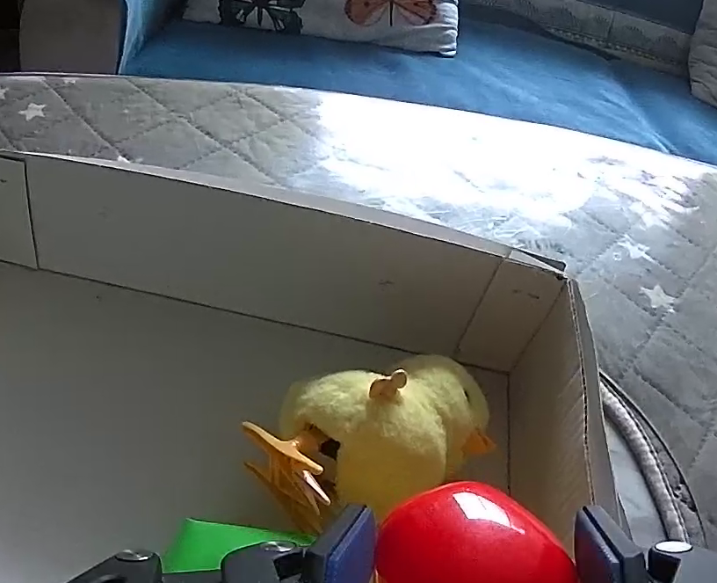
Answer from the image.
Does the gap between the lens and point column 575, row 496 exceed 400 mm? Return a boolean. false
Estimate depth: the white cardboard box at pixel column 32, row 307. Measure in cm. 28.8 cm
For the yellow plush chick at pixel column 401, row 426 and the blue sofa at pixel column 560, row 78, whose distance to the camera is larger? the blue sofa
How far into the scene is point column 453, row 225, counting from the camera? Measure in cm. 39.3 cm
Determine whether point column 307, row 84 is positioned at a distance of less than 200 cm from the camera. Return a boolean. true
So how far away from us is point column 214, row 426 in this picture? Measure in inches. 10.3 in
